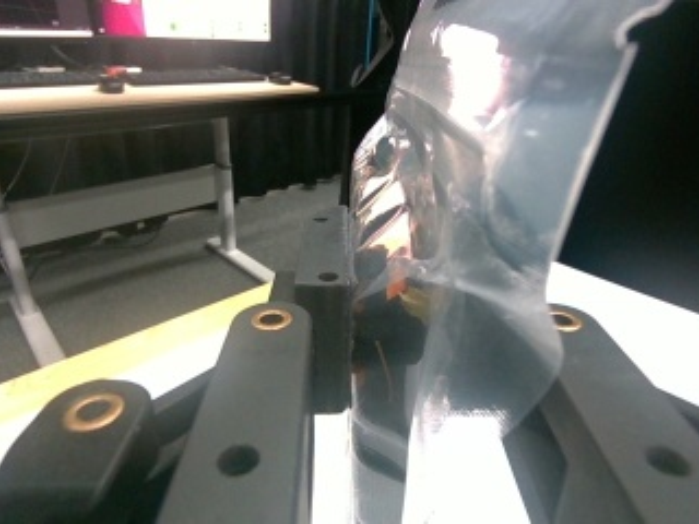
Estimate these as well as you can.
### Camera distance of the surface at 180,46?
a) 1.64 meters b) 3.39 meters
a) 1.64 meters

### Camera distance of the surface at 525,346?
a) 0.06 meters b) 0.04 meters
a) 0.06 meters

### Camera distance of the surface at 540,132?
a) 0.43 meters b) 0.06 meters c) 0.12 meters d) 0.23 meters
b) 0.06 meters

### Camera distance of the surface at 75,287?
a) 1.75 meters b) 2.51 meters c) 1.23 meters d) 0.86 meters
a) 1.75 meters

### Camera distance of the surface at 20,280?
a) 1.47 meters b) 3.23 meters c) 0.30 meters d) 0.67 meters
a) 1.47 meters

